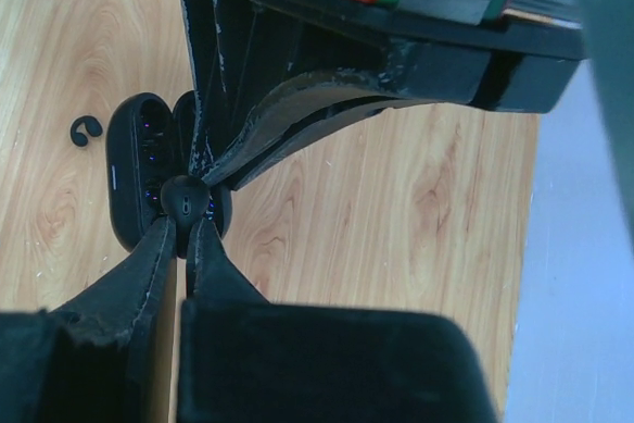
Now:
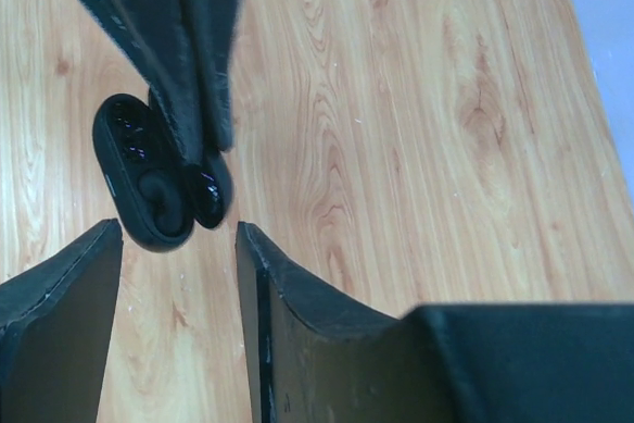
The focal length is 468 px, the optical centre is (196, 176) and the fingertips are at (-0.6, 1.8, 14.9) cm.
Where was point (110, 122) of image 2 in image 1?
[137, 117]
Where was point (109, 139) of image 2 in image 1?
[132, 134]
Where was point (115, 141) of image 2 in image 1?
[137, 138]
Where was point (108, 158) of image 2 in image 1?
[124, 152]
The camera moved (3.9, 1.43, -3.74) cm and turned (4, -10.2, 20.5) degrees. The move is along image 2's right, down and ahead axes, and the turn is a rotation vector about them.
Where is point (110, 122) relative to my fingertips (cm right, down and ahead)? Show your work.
Same point in image 1: (137, 117)
Lens distortion: small
Without the rotation = (137, 117) rotated by (-4, 10.2, -20.5) degrees = (208, 159)
Disparity in x = 208 − 110 = 98 px
Pixels from centre = 208 − 196 = 12 px
Depth = (focal length × move right − pixels from centre × move ahead) ÷ disparity = (468 × 3.9 − 12 × (-3.74)) ÷ 98 = (1825.2 − (-44.88)) ÷ 98 = 1870.08 ÷ 98 = 19.1 cm
Right of the camera = (x − centre x) × depth ÷ focal length = (110 − 196) × 19.1 ÷ 468 = -3.5 cm
Down from the camera = (y − centre y) × depth ÷ focal length = (122 − 176) × 19.1 ÷ 468 = -2.2 cm
From the fingertips = (right, down, depth) − fingertips = (-3.5, -2.2, 19.1) − (-0.6, 1.8, 14.9) = (-2.9, -4.0, 4.2) cm
Between the fingers? no
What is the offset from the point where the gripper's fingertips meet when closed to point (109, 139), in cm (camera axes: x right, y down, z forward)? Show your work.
Same point in image 1: (132, 134)
Lens distortion: small
Without the rotation = (132, 134) rotated by (-4, 10.2, -20.5) degrees = (209, 176)
Disparity in x = 209 − 109 = 100 px
Pixels from centre = 209 − 196 = 13 px
Depth = (focal length × move right − pixels from centre × move ahead) ÷ disparity = (468 × 3.9 − 13 × (-3.74)) ÷ 100 = (1825.2 − (-48.62)) ÷ 100 = 1873.82 ÷ 100 = 18.7 cm
Right of the camera = (x − centre x) × depth ÷ focal length = (109 − 196) × 18.7 ÷ 468 = -3.5 cm
Down from the camera = (y − centre y) × depth ÷ focal length = (139 − 176) × 18.7 ÷ 468 = -1.5 cm
From the fingertips = (right, down, depth) − fingertips = (-3.5, -1.5, 18.7) − (-0.6, 1.8, 14.9) = (-2.9, -3.3, 3.8) cm
Between the fingers? no
